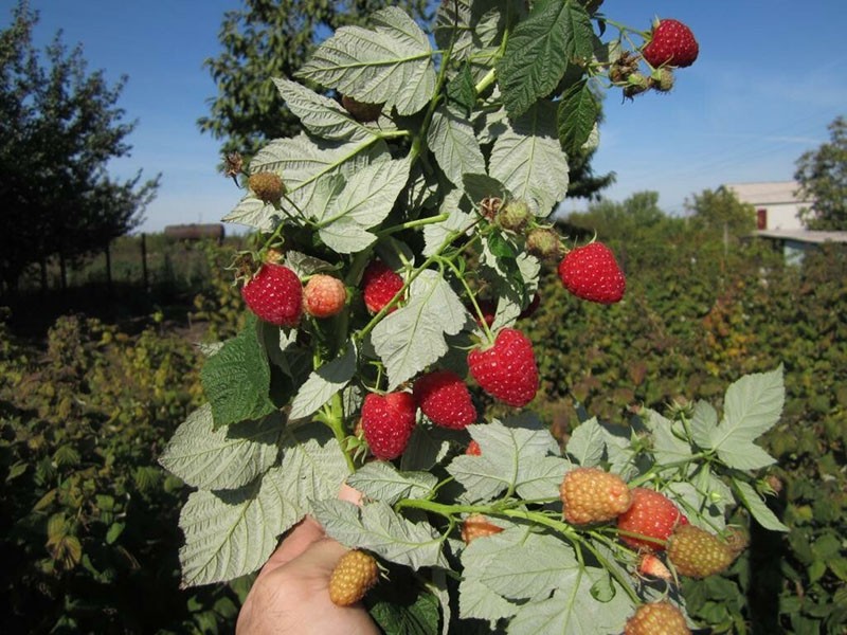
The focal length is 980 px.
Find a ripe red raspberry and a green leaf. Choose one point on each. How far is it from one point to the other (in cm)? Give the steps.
Ripe red raspberry: pixel (506, 368), depth ≈ 37.8 cm
Green leaf: pixel (377, 62), depth ≈ 38.1 cm
Gap across the image ≈ 12.8 cm
Depth gap = 38.1 - 37.8 = 0.3 cm
Straight-line distance = √(gap across the image² + depth gap²) = √(12.8² + 0.3²) = 12.8 cm
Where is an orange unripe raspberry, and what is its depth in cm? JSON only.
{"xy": [593, 495], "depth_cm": 37.4}
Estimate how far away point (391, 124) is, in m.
0.385
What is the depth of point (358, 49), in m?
0.381
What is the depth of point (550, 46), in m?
0.378
